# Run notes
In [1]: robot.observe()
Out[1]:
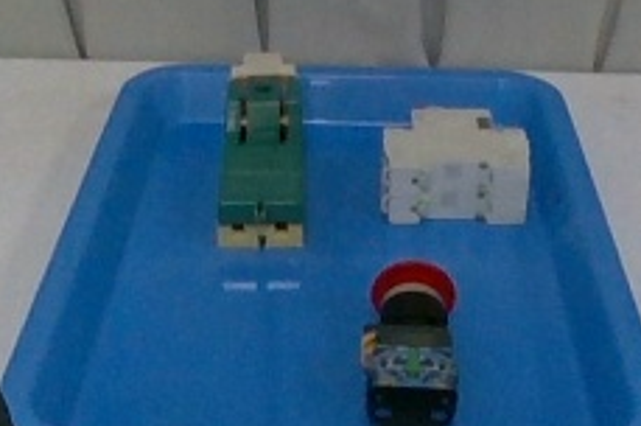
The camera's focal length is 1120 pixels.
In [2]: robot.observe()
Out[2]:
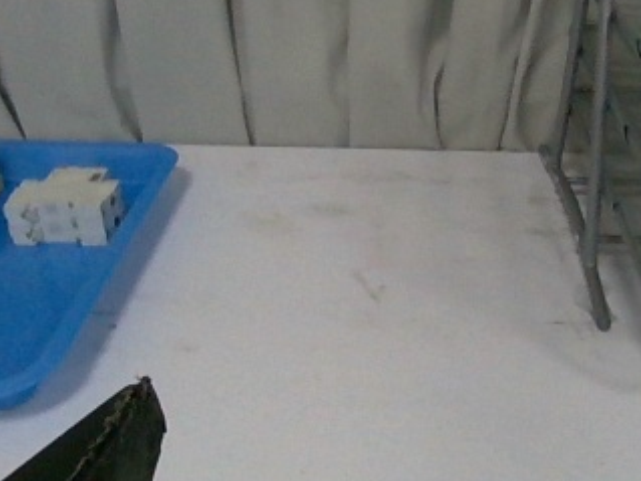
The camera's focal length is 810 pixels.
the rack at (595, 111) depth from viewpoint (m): 0.54
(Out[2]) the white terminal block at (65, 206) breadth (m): 0.08
